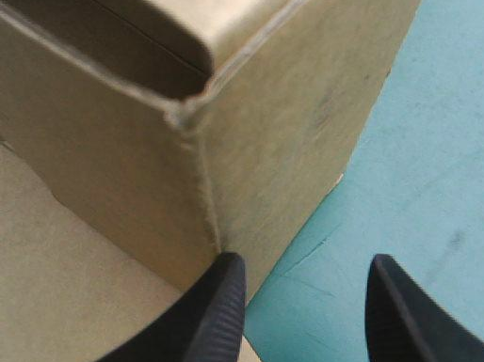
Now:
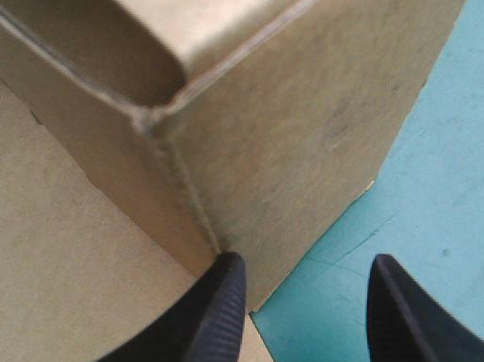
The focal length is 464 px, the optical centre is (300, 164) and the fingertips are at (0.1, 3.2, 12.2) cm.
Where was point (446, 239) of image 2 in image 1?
[392, 245]
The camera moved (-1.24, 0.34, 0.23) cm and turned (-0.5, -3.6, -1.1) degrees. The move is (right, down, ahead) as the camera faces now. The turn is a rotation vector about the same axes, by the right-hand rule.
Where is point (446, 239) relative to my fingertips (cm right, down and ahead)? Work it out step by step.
Match in image 1: (392, 245)
Lens distortion: small
Without the rotation = (392, 245) rotated by (0.5, 3.6, 1.1) degrees = (421, 244)
Shift in x = 421 - 446 = -25 px
Pixels from centre = 421 - 300 = 121 px
Depth = (focal length * move right - pixels from centre * move ahead) / shift = (464 * (-1.24) - 121 * 0.23) / (-25) = (-575.36 - 27.83) / (-25) = -603.19 / (-25) = 24.1 cm
Right of the camera = (x - centre x) * depth / focal length = (446 - 300) * 24.1 / 464 = 7.6 cm
Down from the camera = (y - centre y) * depth / focal length = (239 - 164) * 24.1 / 464 = 3.9 cm
From the fingertips = (right, down, depth) - fingertips = (7.6, 3.9, 24.1) - (0.1, 3.2, 12.2) = (7.5, 0.7, 11.9) cm
Between the fingers? no
